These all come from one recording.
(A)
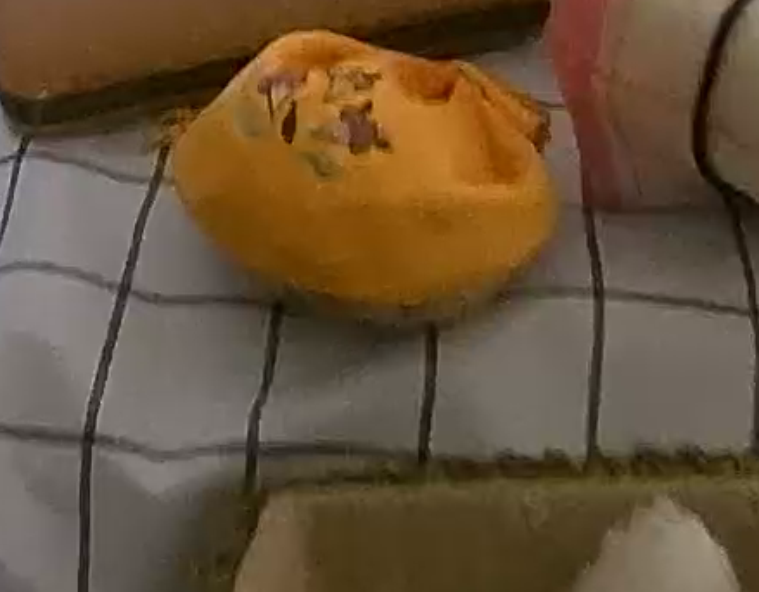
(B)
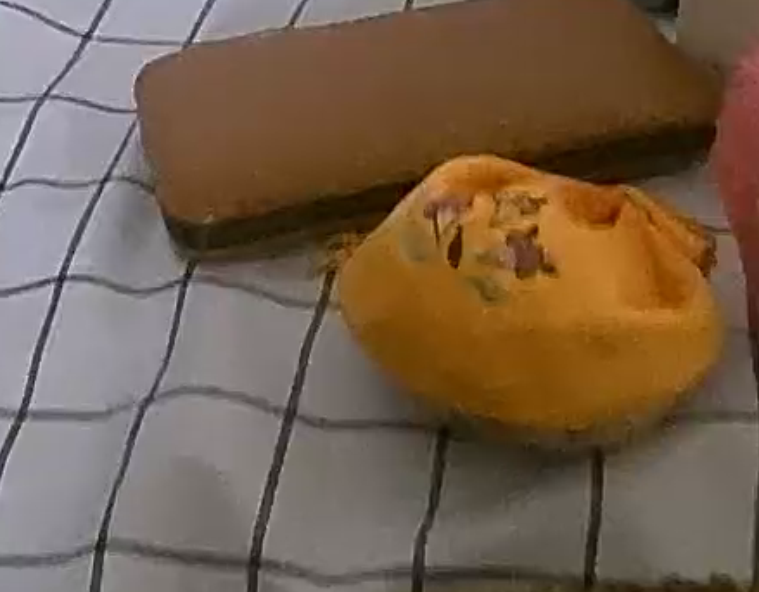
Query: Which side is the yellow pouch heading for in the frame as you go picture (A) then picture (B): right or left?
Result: right
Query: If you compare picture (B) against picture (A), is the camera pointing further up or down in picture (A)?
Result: down
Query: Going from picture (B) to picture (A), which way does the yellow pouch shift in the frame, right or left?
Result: left
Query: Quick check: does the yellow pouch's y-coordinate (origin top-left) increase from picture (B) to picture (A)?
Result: no
